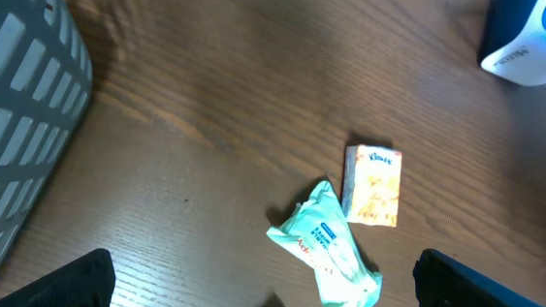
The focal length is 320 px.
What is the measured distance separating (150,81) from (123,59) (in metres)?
0.031

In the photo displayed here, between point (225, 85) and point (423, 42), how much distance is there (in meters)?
0.232

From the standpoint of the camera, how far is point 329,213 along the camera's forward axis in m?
0.286

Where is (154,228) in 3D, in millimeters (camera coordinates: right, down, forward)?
(-106, 67, 276)

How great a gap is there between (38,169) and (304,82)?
0.779 feet

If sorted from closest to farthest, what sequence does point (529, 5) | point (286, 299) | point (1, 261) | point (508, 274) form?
1. point (1, 261)
2. point (286, 299)
3. point (529, 5)
4. point (508, 274)

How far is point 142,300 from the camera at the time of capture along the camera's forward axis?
0.269 metres

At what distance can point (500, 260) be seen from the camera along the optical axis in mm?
368

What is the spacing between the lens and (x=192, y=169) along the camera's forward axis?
288 mm

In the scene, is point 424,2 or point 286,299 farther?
point 424,2

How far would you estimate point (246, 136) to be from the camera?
303mm

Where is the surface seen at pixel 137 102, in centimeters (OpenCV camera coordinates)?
(-12.3, -4.6, 28.1)

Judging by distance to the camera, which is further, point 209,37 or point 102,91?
point 209,37

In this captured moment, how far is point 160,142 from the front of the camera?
11.14 inches

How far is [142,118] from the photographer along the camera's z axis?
28.0 centimetres

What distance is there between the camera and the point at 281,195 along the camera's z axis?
308mm

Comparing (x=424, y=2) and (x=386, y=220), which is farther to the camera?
(x=424, y=2)

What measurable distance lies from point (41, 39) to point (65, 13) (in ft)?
0.122

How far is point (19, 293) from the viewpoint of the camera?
2.55 inches

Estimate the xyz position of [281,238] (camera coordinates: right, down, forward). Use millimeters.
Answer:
(7, 75, 277)

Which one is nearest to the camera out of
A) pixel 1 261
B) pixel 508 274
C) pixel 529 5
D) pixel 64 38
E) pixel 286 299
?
pixel 64 38

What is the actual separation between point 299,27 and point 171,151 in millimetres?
180
